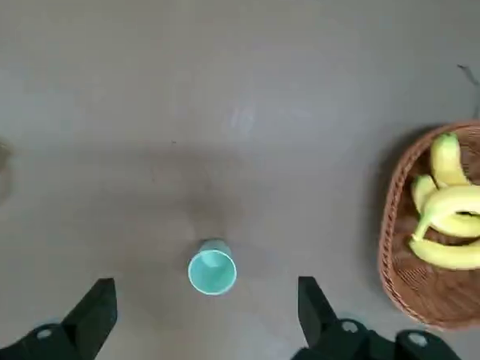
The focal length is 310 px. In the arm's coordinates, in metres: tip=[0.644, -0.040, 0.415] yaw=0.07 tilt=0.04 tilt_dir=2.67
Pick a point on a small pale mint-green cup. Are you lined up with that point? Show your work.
Small pale mint-green cup: pixel (212, 267)
Spot straight below the gripper: (230, 179)
Gap right in the image ≈ -0.035 m
Gap up in the image ≈ -0.160 m
Image right, in the arm's axes = (cos(yaw), sin(yaw)) = (cos(0.07), sin(0.07)) = (0.998, 0.070)
Image up, in the arm's axes = (-sin(yaw), cos(yaw)) = (-0.070, 0.998)
Move = gap right × image right + gap up × image up = -0.035 × (0.998, 0.070) + (-0.160) × (-0.070, 0.998) = (-0.024, -0.162) m
Target = tip + move = (0.644, -0.040) + (-0.024, -0.162) = (0.620, -0.202) m
Length of the move = √((-0.024)² + (-0.162)²) = 0.164 m
Lined up (within 0.02 m)? 0.164 ≥ 0.02, so no
